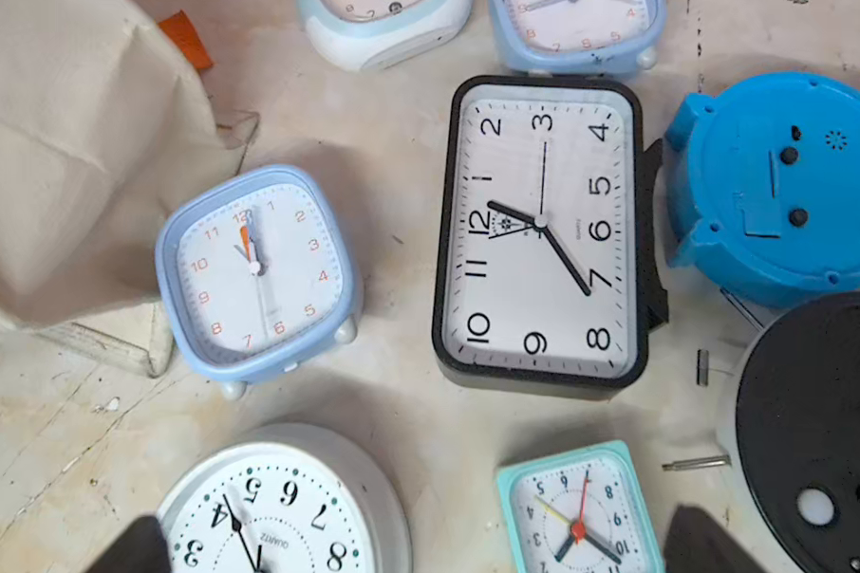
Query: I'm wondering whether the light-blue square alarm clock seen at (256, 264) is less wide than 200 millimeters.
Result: yes
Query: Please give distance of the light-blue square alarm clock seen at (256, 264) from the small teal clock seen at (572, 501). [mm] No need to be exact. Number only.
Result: 178
